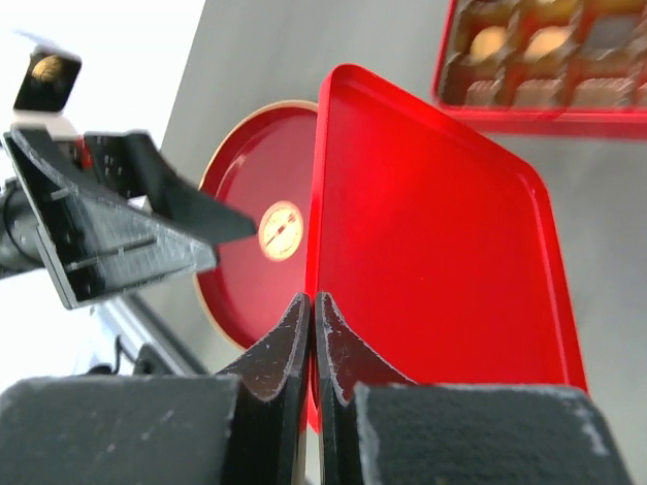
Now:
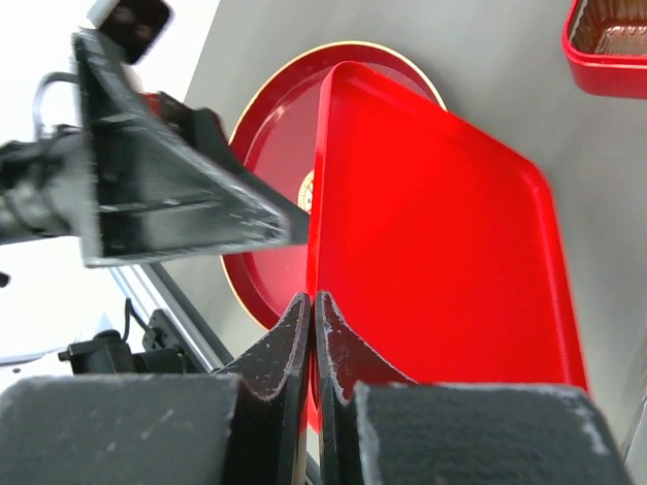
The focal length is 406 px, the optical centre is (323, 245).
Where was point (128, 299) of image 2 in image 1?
[117, 336]
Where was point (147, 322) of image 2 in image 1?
[136, 356]
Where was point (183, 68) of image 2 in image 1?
[157, 127]
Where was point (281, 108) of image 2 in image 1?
[241, 157]
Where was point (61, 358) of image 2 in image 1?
hidden
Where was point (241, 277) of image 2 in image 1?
[218, 305]
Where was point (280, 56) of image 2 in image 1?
[238, 113]
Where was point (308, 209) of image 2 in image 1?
[269, 241]
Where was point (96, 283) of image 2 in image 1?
[86, 327]
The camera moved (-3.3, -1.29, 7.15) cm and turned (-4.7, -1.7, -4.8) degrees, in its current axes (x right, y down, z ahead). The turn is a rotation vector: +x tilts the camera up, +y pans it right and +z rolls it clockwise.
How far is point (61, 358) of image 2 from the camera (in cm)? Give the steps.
In image 1: hidden, so can't triangulate
Depth ≈ 43.6 cm
